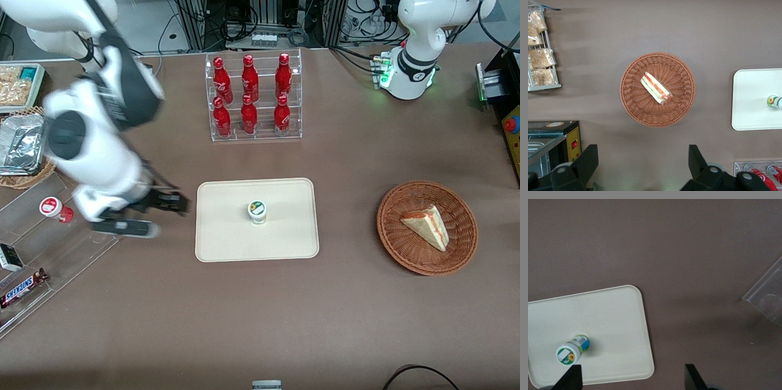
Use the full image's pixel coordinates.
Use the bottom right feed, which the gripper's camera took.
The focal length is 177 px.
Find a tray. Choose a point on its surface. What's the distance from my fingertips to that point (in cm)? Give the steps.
Where the fingertips would meet: pixel (634, 365), depth ≈ 15.5 cm
Tray: pixel (611, 318), depth ≈ 48.7 cm
Forward = object depth - fingertip depth = 48.7 - 15.5 = 33.2 cm
Right of the fingertips ≈ -8.4 cm
Down from the fingertips ≈ -1.4 cm
Straight-line distance = sqrt(forward^2 + right^2 + down^2) = sqrt(33.2^2 + (-8.4)^2 + (-1.4)^2) = 34.3 cm
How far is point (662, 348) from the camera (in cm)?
49.1
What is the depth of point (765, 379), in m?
0.48
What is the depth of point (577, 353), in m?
0.43
